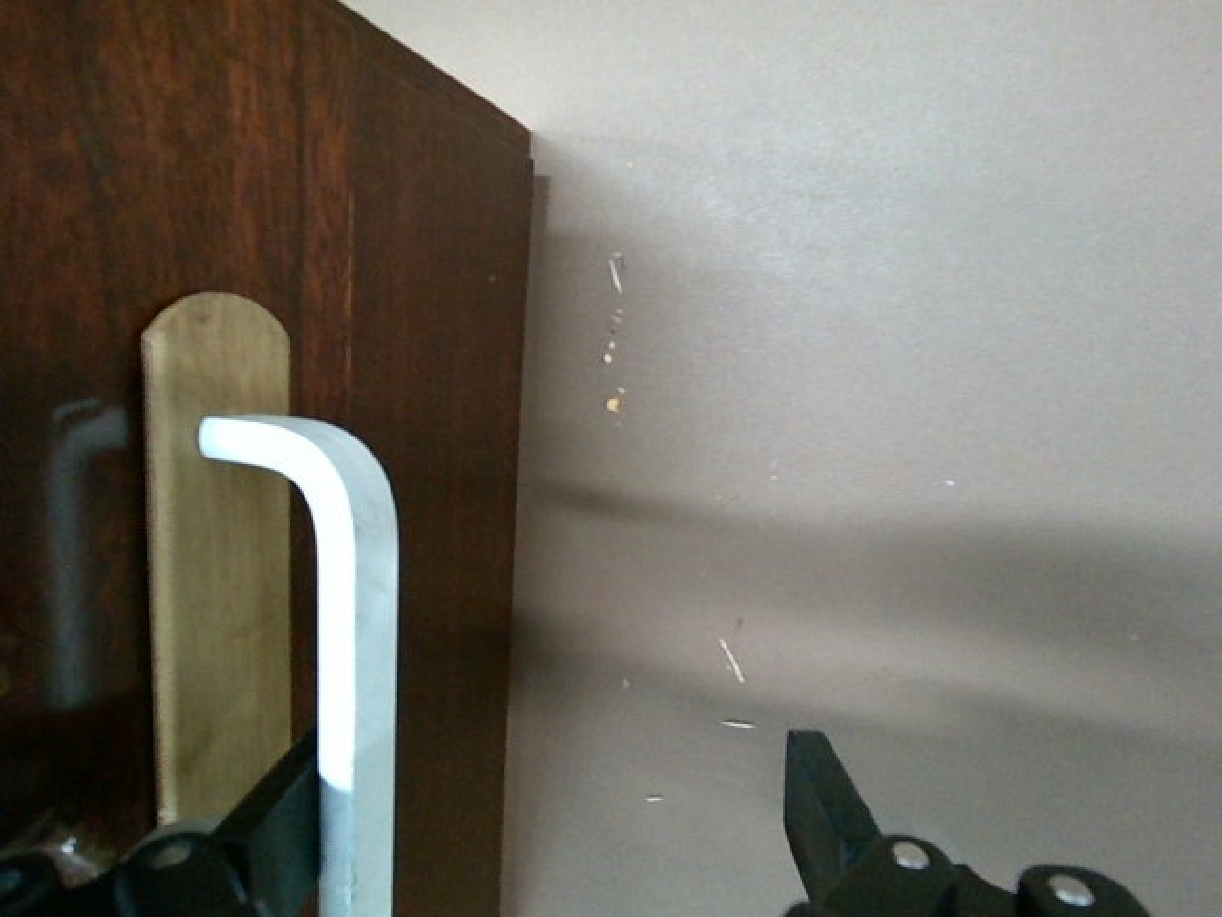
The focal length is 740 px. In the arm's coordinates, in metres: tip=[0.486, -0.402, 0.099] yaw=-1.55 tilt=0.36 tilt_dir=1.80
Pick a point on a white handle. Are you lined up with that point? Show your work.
White handle: at (319, 457)
Where the gripper would land: (691, 594)
Offset right in the image ≈ -0.027 m
Offset up in the image ≈ 0.071 m
Image right, in the arm's axes = (cos(yaw), sin(yaw)) = (cos(-1.55), sin(-1.55)) = (0.021, -1.000)
Image up, in the arm's axes = (-sin(yaw), cos(yaw)) = (1.000, 0.021)
Move = offset right × image right + offset up × image up = -0.027 × (0.021, -1.000) + 0.071 × (1.000, 0.021) = (0.070, 0.028) m
Target = tip + move = (0.486, -0.402) + (0.070, 0.028) = (0.556, -0.374) m
Distance to move = √(0.070² + 0.028²) = 0.075 m
Lined up (within 0.02 m)? 0.075 ≥ 0.02, so no
